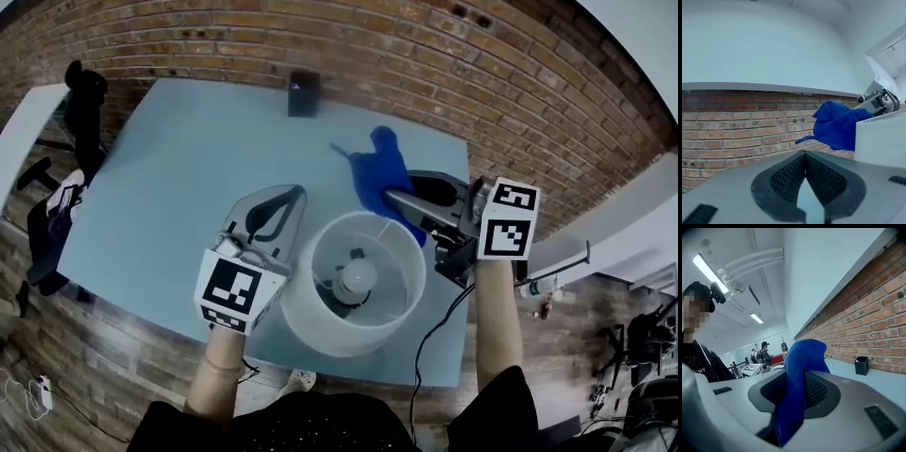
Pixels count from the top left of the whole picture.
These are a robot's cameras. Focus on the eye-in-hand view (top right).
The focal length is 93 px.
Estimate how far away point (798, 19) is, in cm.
109.8
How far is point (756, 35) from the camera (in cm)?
65.8
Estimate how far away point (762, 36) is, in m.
0.682
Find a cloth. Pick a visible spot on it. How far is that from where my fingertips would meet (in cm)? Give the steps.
Where the fingertips would meet: pixel (810, 146), depth ~ 11.0 cm
Cloth: pixel (836, 125), depth ~ 17.0 cm
Forward = object depth - fingertip depth = 17.0 - 11.0 = 6.0 cm
Right of the fingertips ~ 5.2 cm
Down from the fingertips ~ -1.3 cm
Distance = sqrt(forward**2 + right**2 + down**2) = sqrt(6.0**2 + 5.2**2 + (-1.3)**2) = 8.0 cm
